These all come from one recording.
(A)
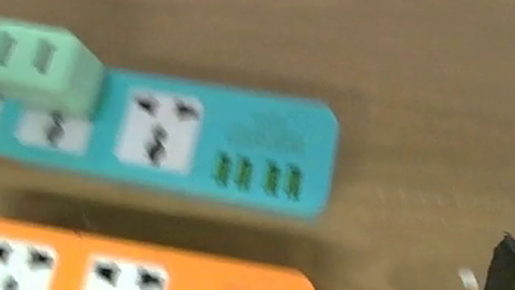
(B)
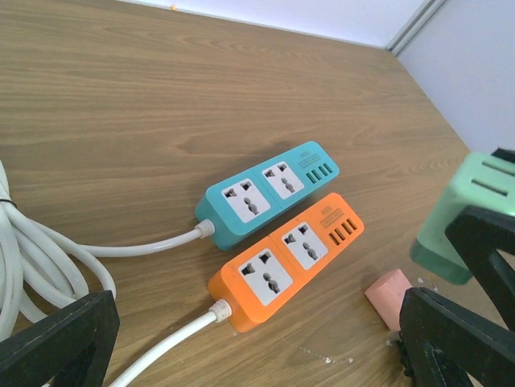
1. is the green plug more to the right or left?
right
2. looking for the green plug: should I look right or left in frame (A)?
left
